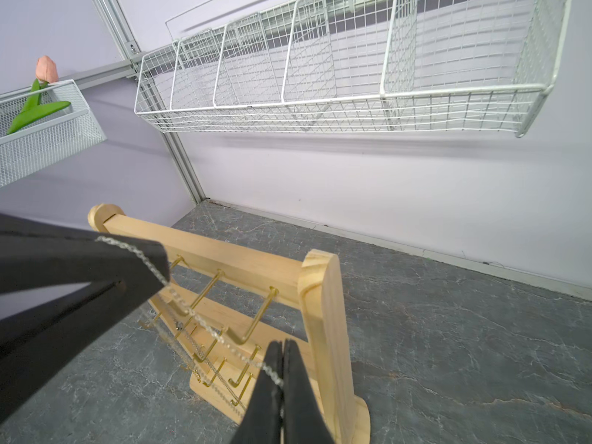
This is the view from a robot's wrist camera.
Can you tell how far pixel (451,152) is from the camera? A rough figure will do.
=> 371 mm
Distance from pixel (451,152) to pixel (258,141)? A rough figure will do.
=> 365 mm
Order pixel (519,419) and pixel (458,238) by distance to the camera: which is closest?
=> pixel (519,419)
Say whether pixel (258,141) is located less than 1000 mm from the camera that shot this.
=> yes
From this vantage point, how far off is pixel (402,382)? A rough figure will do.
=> 328 mm
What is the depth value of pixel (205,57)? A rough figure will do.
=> 469 mm
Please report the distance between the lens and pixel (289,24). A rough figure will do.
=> 346 mm
